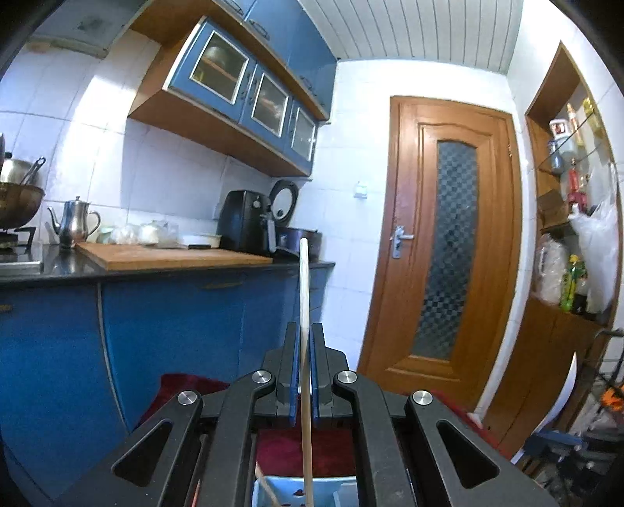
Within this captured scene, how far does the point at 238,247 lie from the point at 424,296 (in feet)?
3.298

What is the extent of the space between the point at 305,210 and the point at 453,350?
4.151ft

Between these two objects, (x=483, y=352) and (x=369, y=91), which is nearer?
(x=483, y=352)

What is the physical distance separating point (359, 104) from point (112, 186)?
151.9 cm

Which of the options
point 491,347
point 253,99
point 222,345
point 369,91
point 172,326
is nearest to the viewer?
point 172,326

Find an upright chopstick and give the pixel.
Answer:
(304, 312)

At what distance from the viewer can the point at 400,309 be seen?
4.180ft

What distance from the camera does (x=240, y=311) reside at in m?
0.765

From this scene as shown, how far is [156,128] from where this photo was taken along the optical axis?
77.0 centimetres

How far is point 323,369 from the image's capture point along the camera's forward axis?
84 mm

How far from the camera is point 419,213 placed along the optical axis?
1.218m

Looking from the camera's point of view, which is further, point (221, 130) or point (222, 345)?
point (221, 130)

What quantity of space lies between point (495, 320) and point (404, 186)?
949 mm

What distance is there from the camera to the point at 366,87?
1.309m

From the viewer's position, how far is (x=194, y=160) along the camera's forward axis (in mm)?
1012

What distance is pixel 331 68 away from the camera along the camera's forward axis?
1.299 m

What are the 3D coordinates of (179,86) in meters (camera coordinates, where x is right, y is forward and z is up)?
(-0.416, 0.535, 0.587)

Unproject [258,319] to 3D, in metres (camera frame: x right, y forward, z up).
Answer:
(-0.180, 0.866, -0.194)
